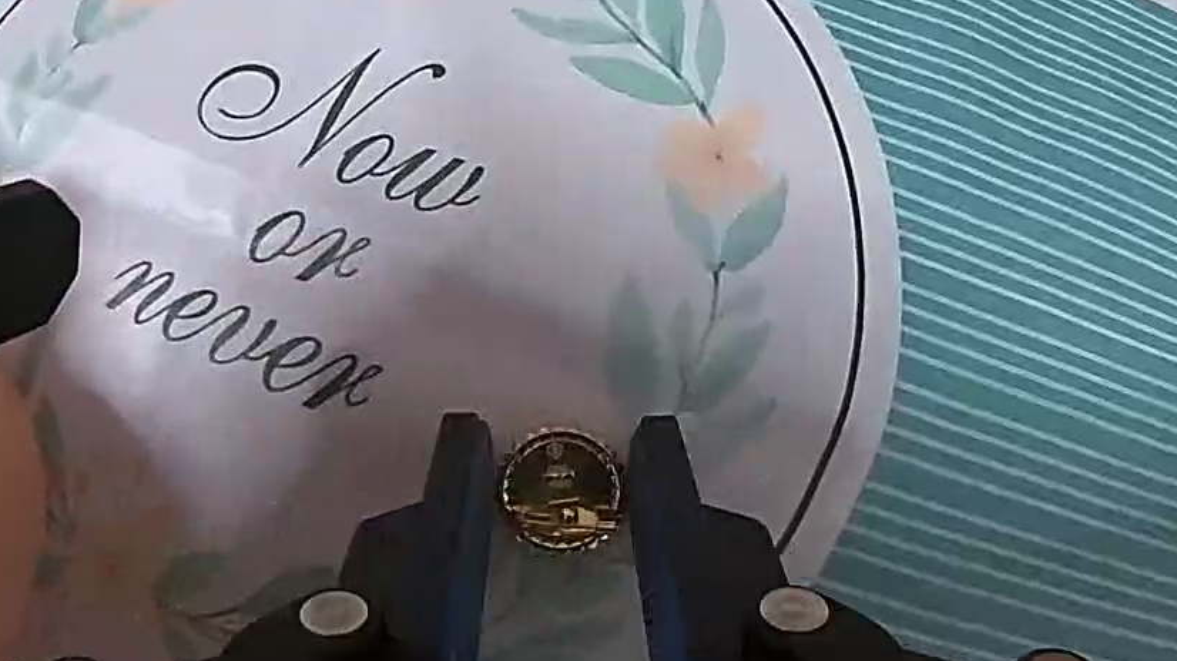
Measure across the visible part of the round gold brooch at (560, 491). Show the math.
True size: about 1.9 cm
Edge pixels: (560, 429), (560, 552)
Size in the image = 552 - 429 = 123 px
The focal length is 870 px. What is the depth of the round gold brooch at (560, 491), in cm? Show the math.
Depth = focal length * true size / size in the image = 870 * 1.9 / 123 = 13.4 cm
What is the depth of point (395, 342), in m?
0.138
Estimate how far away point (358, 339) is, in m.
0.138
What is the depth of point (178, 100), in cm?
15.7
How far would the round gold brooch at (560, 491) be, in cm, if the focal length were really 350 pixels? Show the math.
Depth = focal length * true size / size in the image = 350 * 1.9 / 123 = 5.4 cm
